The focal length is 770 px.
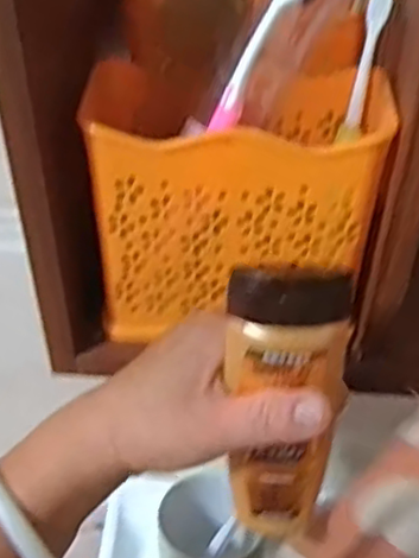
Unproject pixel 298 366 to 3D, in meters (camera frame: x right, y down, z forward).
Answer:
(0.036, 0.035, 0.309)

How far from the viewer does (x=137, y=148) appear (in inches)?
13.42

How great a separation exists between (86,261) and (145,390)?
85mm

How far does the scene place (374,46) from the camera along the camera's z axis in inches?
14.69

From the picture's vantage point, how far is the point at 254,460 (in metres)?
0.331

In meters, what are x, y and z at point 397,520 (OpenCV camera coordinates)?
(0.082, 0.104, 0.325)

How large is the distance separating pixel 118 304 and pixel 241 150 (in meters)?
0.105

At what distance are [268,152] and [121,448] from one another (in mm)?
139

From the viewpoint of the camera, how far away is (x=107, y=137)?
1.104 ft

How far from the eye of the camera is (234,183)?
35.0cm

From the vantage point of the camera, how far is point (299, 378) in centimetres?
31.2

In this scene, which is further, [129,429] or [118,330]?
[118,330]

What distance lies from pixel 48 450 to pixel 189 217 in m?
0.122

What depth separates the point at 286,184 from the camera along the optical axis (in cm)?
34.7

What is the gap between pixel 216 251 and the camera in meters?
0.371

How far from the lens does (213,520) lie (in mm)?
567

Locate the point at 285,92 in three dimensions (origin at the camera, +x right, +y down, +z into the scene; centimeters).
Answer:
(3.6, -8.8, 39.3)

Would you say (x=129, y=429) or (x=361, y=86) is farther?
(x=361, y=86)

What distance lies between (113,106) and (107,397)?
13.8 cm

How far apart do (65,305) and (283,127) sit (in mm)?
137
